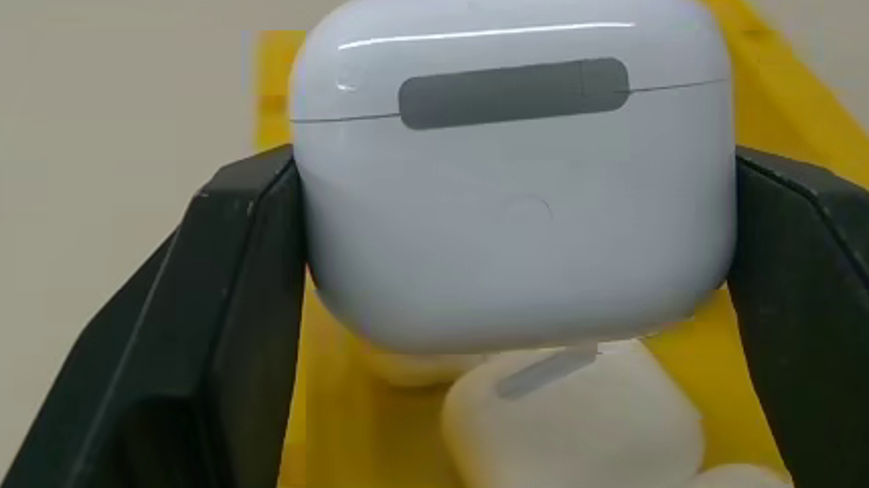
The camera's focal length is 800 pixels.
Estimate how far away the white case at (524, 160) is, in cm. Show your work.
Actual span ≈ 4.7 cm
Opposite edges: (304, 184), (731, 139)
Span in the image = √((731 − 304)² + (184 − 139)²) = 429 px
Distance from the camera = focal length × actual span / span in the image = 800 × 4.7 / 429 = 8.8 cm
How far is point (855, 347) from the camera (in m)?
0.066
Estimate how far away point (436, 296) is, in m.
0.089
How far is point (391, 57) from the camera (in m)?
0.086
